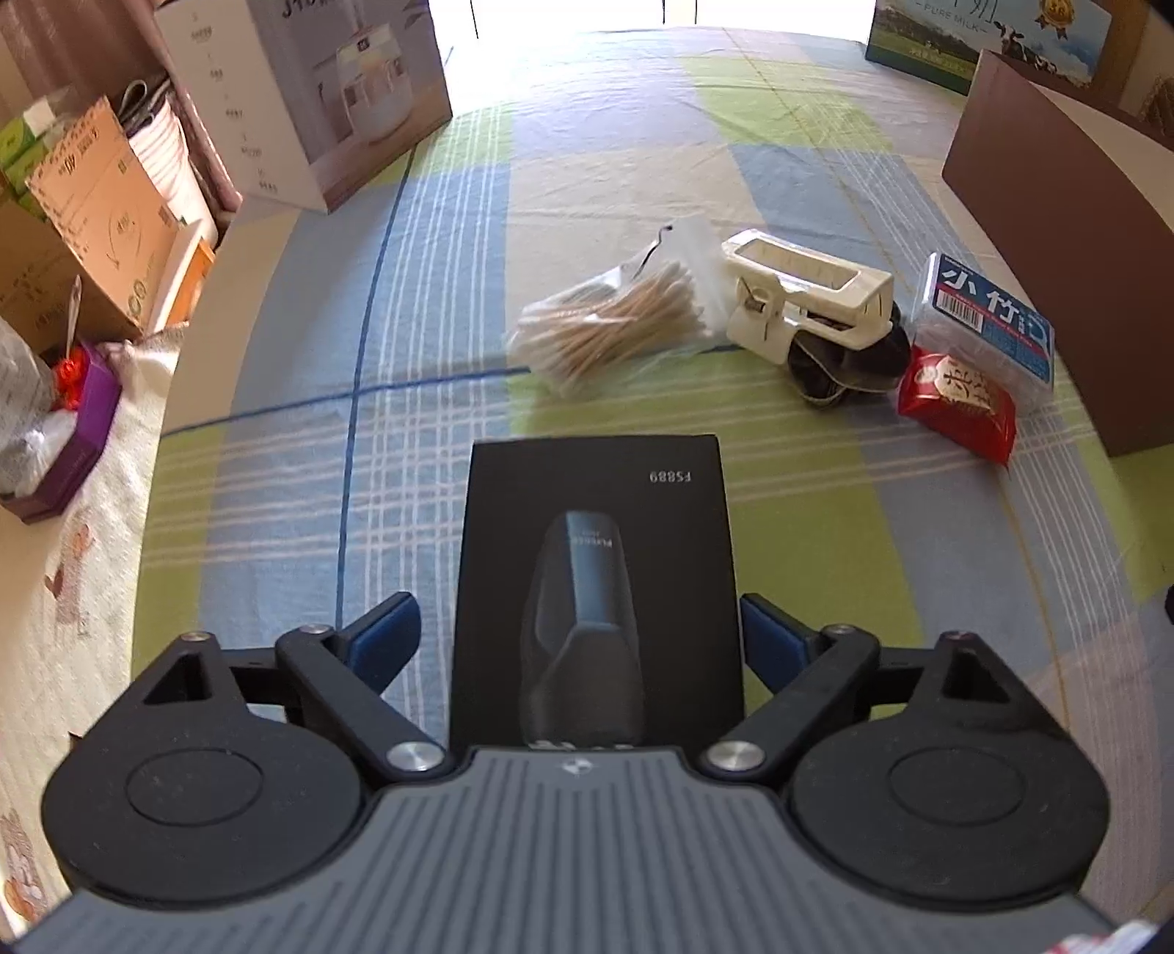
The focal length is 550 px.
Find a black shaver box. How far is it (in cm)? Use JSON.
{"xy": [596, 601], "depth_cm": 12.7}
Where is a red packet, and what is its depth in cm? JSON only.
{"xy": [943, 392], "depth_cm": 19.5}
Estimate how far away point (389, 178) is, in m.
0.320
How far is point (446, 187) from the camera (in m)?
0.308
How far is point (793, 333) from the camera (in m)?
0.205
